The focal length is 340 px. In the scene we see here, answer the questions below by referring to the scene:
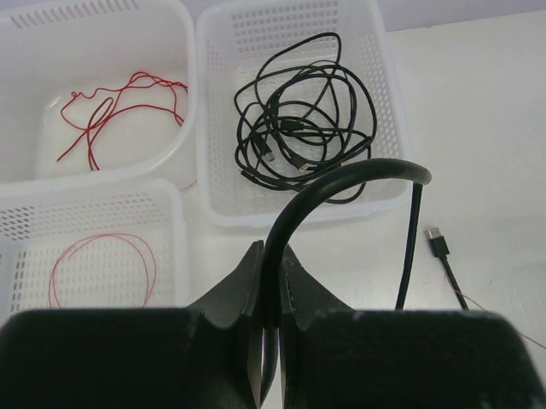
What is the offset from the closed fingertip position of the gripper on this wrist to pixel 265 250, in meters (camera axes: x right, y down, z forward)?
(-0.001, -0.004, -0.038)

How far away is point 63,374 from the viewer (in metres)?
0.030

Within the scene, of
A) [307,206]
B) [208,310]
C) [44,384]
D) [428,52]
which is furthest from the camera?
[428,52]

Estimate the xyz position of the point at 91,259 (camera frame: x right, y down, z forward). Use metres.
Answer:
(-0.278, 0.075, 0.504)

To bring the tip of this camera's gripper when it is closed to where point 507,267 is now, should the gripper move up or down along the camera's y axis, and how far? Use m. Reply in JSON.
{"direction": "down", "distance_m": 0.062}

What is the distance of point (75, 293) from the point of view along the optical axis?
491 millimetres

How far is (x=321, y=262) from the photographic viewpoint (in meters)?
0.475

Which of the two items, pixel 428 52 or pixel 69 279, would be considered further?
pixel 428 52

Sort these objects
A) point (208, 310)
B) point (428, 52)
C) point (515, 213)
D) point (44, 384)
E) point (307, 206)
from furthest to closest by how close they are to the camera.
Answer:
1. point (428, 52)
2. point (515, 213)
3. point (307, 206)
4. point (208, 310)
5. point (44, 384)

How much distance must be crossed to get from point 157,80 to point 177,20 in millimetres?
148

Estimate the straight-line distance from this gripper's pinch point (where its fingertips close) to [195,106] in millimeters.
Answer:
307

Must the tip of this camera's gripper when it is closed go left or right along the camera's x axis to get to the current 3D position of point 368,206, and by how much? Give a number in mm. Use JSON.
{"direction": "right", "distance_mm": 111}

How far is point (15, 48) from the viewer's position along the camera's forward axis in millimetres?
499

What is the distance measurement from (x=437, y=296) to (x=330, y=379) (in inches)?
18.86

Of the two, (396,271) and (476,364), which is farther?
(396,271)

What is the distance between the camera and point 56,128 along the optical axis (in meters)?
0.577

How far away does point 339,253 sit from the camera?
0.476 m

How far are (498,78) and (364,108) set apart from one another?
0.798 feet

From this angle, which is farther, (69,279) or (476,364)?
(69,279)

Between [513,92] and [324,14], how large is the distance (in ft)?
1.066

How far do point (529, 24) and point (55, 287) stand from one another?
87.7 cm

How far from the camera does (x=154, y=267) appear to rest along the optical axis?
0.492 meters

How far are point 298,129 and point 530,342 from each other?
0.421 metres

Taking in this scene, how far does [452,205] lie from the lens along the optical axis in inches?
19.00

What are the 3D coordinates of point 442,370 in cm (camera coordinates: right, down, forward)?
(1.5, 1.4, 3.0)

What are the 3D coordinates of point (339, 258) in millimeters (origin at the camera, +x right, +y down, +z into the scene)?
(92, 69, 474)

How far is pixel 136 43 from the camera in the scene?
52.6cm
